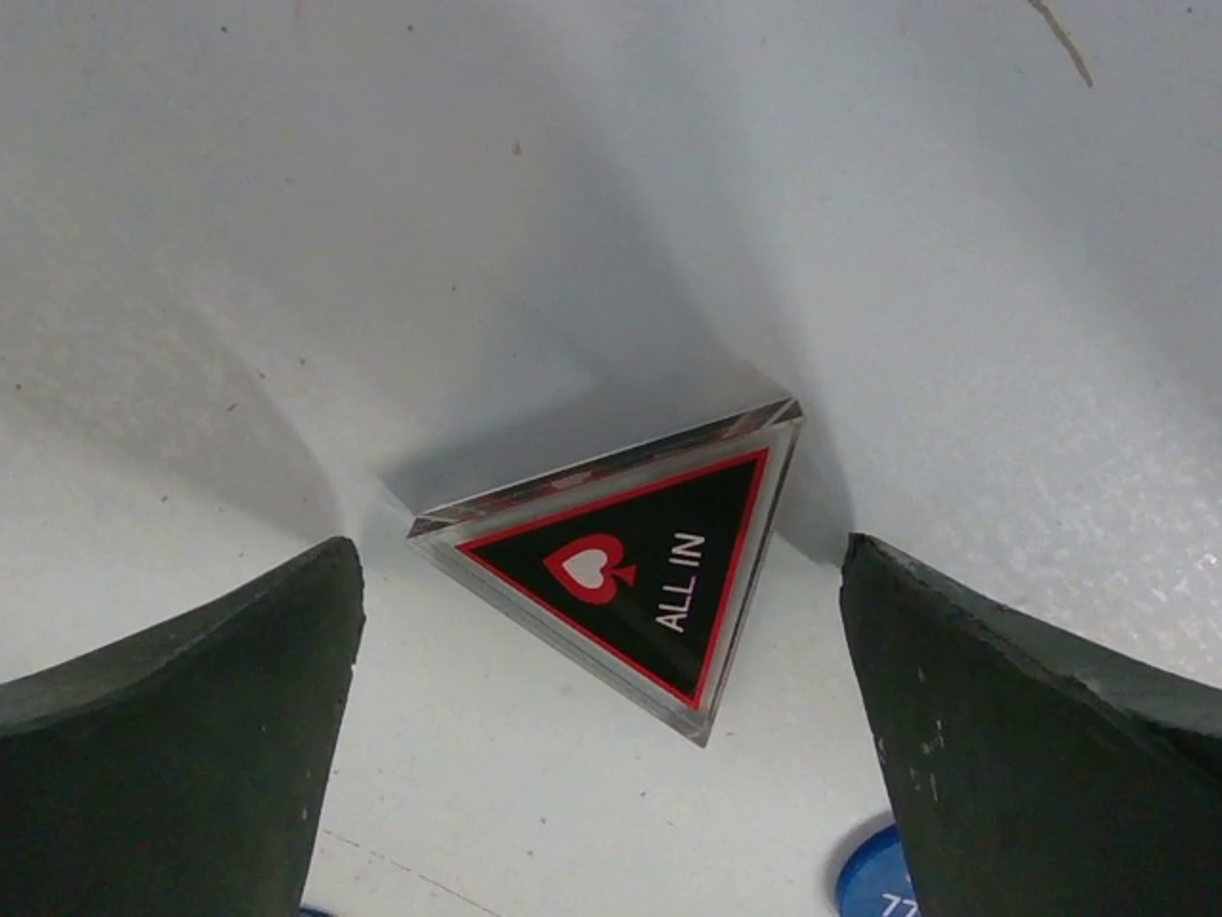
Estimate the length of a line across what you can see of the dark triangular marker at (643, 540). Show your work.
Physical size ~ 5.0 cm
Endpoints: (487, 494), (754, 573)
Size in the image = sqrt((754 - 487)**2 + (573 - 494)**2) = 278 px
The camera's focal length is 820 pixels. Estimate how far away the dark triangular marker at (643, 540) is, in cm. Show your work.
Depth = focal length * physical size / size in the image = 820 * 5.0 / 278 = 14.7 cm
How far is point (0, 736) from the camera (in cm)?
6.0
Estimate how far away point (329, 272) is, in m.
0.131
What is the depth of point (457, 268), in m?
0.130
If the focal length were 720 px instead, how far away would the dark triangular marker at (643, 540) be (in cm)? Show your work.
Depth = focal length * physical size / size in the image = 720 * 5.0 / 278 = 12.9 cm
